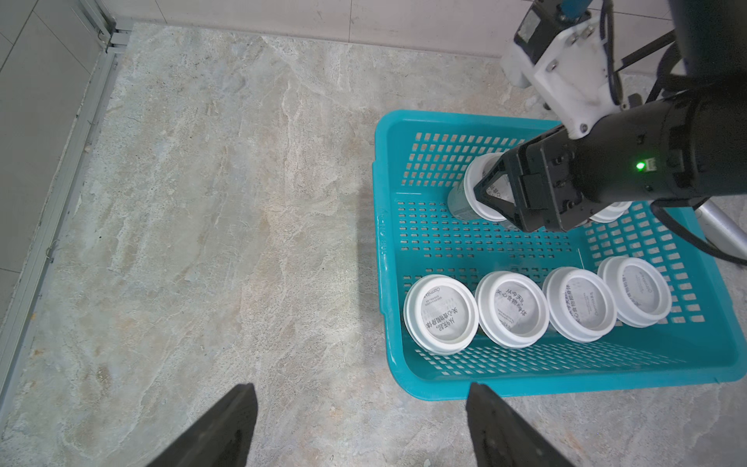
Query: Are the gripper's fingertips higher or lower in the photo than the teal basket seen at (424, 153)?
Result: lower
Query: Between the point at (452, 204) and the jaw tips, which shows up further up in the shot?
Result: the point at (452, 204)
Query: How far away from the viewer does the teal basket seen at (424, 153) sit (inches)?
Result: 12.2 in
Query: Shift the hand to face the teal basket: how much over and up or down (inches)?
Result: right: 2.8 in; up: 1.5 in
